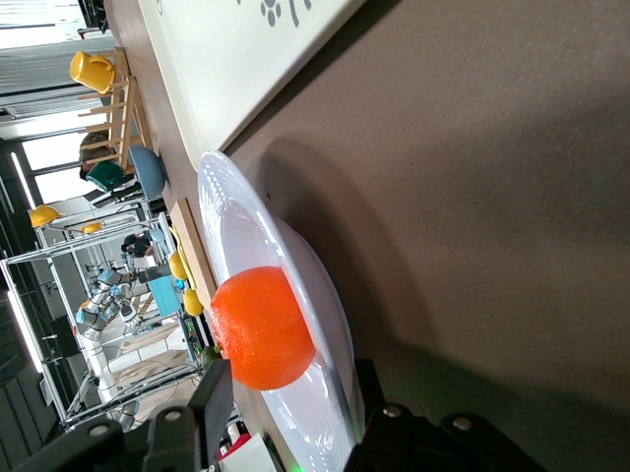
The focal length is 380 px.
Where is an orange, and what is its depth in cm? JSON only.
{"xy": [259, 328], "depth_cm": 19.8}
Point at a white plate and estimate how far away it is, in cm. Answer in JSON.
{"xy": [309, 410], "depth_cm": 25.0}
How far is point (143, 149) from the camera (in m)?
0.89
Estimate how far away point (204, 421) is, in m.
0.12
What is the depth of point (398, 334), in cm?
15.9
